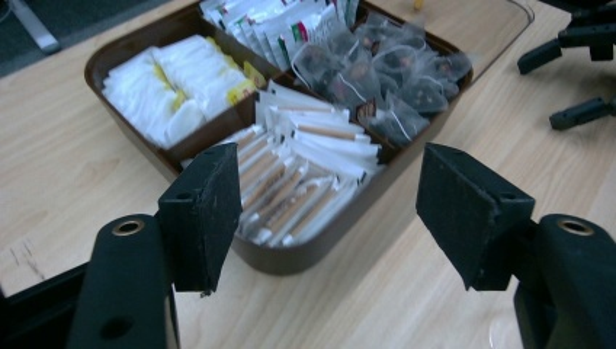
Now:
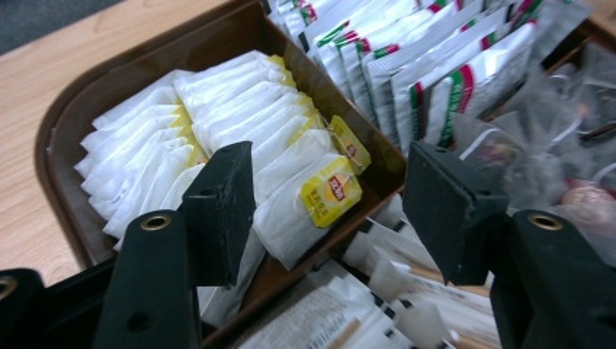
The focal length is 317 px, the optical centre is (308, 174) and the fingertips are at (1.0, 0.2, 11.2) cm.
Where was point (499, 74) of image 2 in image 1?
[321, 27]
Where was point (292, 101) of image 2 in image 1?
[220, 57]
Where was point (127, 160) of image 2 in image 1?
[129, 89]
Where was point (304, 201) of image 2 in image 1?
[229, 100]
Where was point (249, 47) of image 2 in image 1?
[192, 33]
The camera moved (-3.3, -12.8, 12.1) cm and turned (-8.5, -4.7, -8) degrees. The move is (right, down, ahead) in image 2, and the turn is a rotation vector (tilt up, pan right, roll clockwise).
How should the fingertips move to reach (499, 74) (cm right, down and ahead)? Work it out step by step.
In image 1: (321, 27)
Lens distortion: small
Corrected for the turn = (321, 27) rotated by (8.5, 4.7, 8) degrees = (375, -31)
Disparity in x = 375 − 499 = -124 px
Pixels from centre = 375 − 308 = 67 px
Depth = (focal length × move right − pixels from centre × move ahead) ÷ disparity = (317 × (-3.3) − 67 × 12.1) ÷ (-124) = (-1046.1 − 810.7) ÷ (-124) = -1856.8 ÷ (-124) = 15.0 cm
Right of the camera = (x − centre x) × depth ÷ focal length = (499 − 308) × 15.0 ÷ 317 = 9.0 cm
Down from the camera = (y − centre y) × depth ÷ focal length = (74 − 174) × 15.0 ÷ 317 = -4.7 cm
Offset = (right, down, depth) − fingertips = (9.0, -4.7, 15.0) − (1.0, 0.2, 11.2) = (8.0, -4.9, 3.8) cm
Would the fingertips close on that exact spot? no
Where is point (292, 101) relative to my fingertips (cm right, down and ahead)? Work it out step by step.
In image 1: (220, 57)
Lens distortion: small
Corrected for the turn = (220, 57) rotated by (8.5, 4.7, 8) degrees = (263, -7)
Disparity in y = -7 − 101 = -108 px
Pixels from centre = -7 − 174 = -181 px
Depth = (focal length × move down − pixels from centre × move ahead) ÷ disparity = (317 × (-12.8) − (-181) × 12.1) ÷ (-108) = (-4057.6 − (-2190.1)) ÷ (-108) = -1867.5 ÷ (-108) = 17.3 cm
Right of the camera = (x − centre x) × depth ÷ focal length = (292 − 308) × 17.3 ÷ 317 = -0.9 cm
Down from the camera = (y − centre y) × depth ÷ focal length = (101 − 174) × 17.3 ÷ 317 = -4.0 cm
Offset = (right, down, depth) − fingertips = (-0.9, -4.0, 17.3) − (1.0, 0.2, 11.2) = (-1.9, -4.2, 6.1) cm
Would the fingertips close on that exact spot? no
